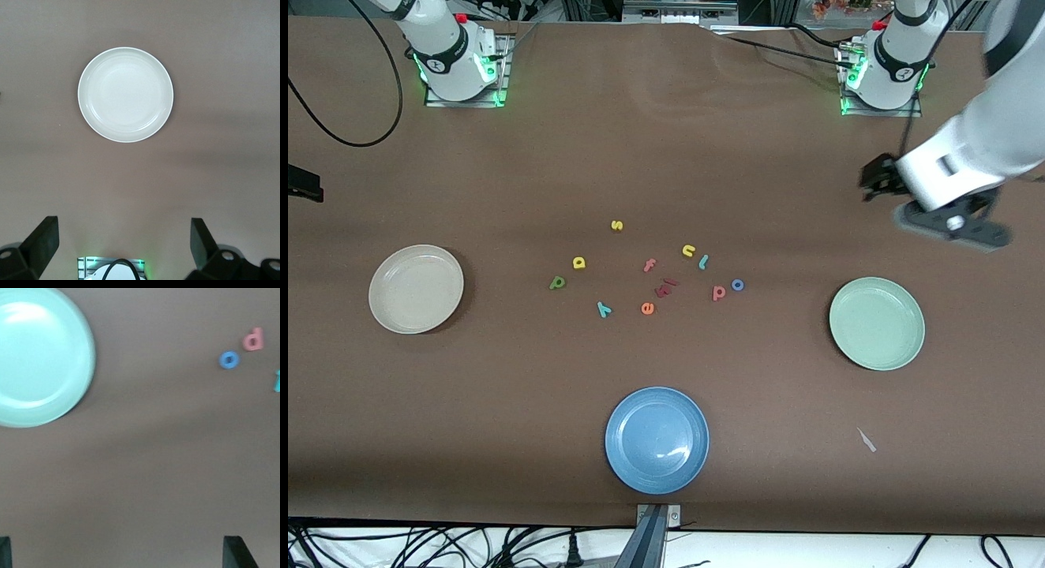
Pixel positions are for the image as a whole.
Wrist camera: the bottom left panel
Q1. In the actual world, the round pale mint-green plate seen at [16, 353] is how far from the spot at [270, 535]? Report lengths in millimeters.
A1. about 504 mm

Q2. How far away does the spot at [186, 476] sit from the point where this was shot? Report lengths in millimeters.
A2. about 577 mm

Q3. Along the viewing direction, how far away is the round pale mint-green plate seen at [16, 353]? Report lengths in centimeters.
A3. about 49.4 cm

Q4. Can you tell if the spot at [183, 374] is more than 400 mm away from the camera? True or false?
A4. true

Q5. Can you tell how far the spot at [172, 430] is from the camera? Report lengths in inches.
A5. about 21.7 in

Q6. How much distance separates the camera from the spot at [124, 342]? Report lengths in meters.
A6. about 0.507 m

